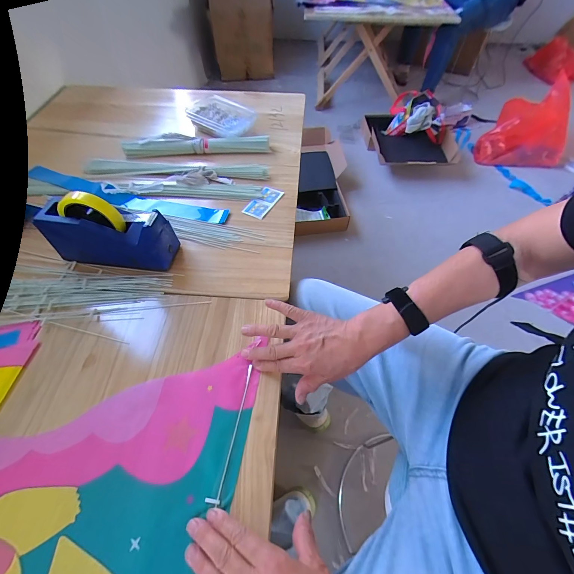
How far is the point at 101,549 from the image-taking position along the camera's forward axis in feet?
1.05

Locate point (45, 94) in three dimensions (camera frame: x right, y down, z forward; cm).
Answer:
(-71.7, -57.3, 87.9)

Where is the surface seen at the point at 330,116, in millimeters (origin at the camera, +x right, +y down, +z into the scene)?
(298, -1168, 2025)

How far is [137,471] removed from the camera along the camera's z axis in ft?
1.19

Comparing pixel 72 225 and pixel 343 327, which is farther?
pixel 72 225

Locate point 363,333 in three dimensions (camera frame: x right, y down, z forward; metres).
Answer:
(0.093, 0.057, 0.363)

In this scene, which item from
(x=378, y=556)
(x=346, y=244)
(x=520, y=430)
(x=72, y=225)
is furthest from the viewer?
(x=346, y=244)

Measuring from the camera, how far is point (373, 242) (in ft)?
4.29

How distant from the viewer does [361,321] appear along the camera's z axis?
0.37m

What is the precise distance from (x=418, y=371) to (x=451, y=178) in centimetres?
137.2

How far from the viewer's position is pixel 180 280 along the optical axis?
20.54 inches

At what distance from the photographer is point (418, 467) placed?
0.38 meters

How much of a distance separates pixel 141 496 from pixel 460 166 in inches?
67.28

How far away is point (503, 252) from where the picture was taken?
1.038 ft

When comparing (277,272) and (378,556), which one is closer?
(378,556)

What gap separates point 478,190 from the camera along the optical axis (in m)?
1.45

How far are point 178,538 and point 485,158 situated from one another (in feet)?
6.17

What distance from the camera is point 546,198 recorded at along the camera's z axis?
4.665 feet

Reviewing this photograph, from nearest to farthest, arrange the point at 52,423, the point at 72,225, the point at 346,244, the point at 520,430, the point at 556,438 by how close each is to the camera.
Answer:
the point at 556,438 < the point at 520,430 < the point at 52,423 < the point at 72,225 < the point at 346,244

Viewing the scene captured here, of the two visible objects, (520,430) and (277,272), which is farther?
(277,272)

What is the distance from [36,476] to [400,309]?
1.582 ft

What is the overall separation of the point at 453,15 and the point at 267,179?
5.212 feet

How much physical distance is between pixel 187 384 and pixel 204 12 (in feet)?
8.19
